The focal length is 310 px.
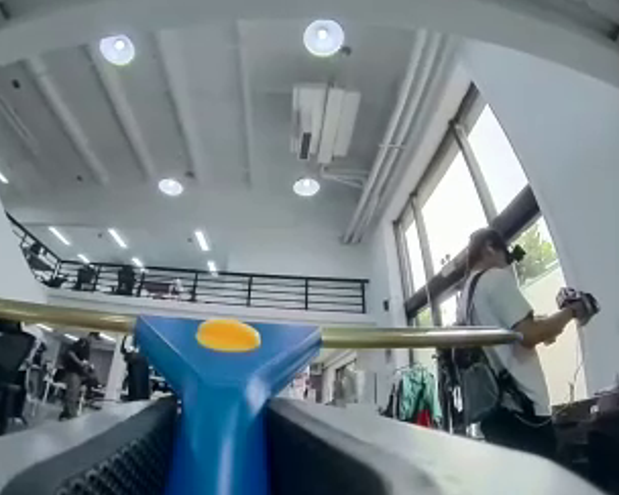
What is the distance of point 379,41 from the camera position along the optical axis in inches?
183.74

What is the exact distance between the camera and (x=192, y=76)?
537.0 cm

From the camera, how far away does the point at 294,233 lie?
7.75m

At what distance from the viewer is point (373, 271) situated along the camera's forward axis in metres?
7.34

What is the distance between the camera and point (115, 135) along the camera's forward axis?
628.4cm

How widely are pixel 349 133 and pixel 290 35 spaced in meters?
2.10

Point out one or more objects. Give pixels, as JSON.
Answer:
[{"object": "blade", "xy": [377, 331]}]

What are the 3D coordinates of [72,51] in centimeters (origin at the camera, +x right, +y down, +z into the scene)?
(-441.3, -400.6, 427.2)

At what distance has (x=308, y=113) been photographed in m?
5.34

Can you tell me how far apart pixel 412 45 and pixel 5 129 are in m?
9.19

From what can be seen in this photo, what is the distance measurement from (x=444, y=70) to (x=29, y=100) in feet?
26.57

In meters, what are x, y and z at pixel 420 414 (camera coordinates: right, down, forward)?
(1.695, 2.360, 4.252)

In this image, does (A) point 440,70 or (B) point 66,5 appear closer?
(B) point 66,5

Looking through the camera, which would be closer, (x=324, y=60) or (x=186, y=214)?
(x=324, y=60)

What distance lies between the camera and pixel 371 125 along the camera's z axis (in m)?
6.16

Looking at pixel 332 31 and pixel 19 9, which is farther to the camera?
pixel 332 31

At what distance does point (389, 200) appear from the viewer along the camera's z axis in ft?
21.55

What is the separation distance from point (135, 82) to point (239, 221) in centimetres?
406.6
